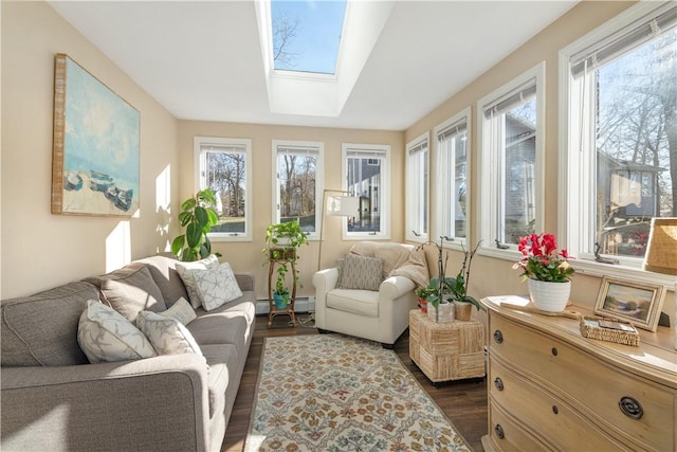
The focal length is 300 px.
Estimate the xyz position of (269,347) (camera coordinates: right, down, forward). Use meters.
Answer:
(-0.69, 1.21, 2.99)

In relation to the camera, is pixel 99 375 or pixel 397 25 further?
pixel 397 25

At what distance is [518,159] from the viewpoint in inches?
92.8

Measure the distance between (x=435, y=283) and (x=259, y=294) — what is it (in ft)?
8.21

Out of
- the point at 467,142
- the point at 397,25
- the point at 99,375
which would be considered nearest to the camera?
the point at 99,375

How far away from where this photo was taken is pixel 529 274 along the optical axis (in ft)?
5.06

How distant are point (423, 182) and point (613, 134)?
2312 mm

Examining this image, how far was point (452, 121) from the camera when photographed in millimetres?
3092

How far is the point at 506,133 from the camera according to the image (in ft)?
8.19

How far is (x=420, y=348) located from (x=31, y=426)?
7.40ft

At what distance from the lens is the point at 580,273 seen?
1776 millimetres

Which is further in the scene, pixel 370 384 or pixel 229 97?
pixel 229 97

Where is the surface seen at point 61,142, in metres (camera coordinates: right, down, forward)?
(-1.71, -0.52, 1.86)

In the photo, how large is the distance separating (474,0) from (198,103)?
2.81 metres

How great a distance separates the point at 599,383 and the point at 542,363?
0.27 meters

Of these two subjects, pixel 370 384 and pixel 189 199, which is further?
pixel 189 199

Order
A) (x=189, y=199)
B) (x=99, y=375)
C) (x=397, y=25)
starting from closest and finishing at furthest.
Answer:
(x=99, y=375) → (x=397, y=25) → (x=189, y=199)

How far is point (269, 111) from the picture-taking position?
3.57m

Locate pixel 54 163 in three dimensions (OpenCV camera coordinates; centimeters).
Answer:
(-173, -38, 184)

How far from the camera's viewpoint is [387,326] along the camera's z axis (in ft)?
9.57

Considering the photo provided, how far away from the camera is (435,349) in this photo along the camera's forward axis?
2260 millimetres

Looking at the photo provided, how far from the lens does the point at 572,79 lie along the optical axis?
1.86 metres

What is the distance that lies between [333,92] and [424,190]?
1679mm
